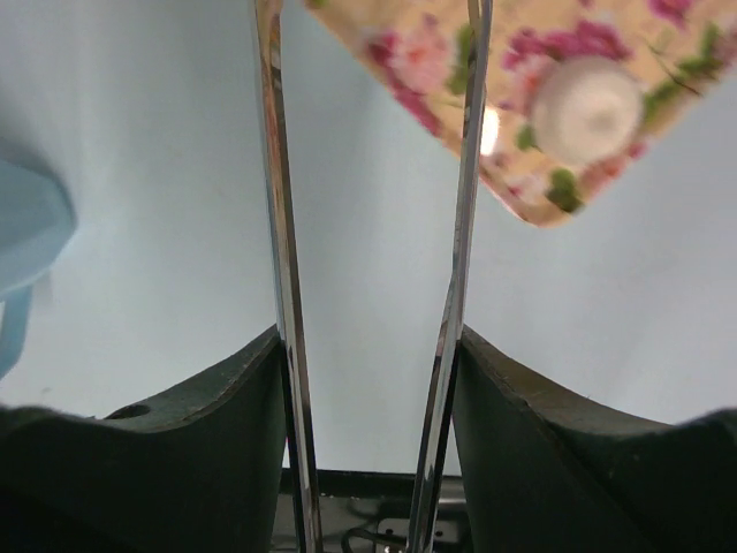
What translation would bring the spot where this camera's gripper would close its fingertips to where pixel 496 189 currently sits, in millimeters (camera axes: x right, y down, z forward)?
(72, -68, 109)

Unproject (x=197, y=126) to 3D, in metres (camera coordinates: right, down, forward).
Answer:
(-0.103, -0.089, 0.261)

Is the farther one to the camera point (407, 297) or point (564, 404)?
point (407, 297)

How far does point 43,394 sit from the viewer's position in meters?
0.329

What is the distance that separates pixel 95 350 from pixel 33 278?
84mm

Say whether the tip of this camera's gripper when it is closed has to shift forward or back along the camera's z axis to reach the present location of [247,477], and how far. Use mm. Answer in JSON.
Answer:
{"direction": "back", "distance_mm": 58}

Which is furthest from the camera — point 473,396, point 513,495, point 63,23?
point 63,23

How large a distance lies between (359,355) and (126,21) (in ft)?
0.793

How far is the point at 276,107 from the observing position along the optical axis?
257 mm

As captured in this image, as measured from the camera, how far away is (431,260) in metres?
0.290

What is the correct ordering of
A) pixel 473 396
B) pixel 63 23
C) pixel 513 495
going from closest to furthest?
pixel 513 495, pixel 473 396, pixel 63 23

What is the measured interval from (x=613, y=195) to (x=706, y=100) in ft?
0.227

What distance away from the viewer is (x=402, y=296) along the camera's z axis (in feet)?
0.981

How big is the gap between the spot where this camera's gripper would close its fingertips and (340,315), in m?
0.156

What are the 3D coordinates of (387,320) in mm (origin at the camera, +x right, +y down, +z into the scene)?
(9, 28, 306)

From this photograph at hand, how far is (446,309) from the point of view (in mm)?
303

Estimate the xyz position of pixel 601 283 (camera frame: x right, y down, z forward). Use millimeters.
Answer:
(150, 3, 295)

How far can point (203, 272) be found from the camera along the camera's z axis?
0.962ft

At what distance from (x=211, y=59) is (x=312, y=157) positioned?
0.076 meters

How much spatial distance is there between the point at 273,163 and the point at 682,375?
31.7cm

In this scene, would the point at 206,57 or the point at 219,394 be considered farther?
the point at 206,57

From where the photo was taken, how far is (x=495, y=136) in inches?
10.19

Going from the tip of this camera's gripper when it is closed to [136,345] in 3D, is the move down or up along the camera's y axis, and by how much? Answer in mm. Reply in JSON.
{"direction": "down", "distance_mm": 29}

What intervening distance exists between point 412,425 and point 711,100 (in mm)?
280

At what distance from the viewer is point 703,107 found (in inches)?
10.04

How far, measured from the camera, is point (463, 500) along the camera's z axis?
0.359 metres

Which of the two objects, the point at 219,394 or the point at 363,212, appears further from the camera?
the point at 363,212
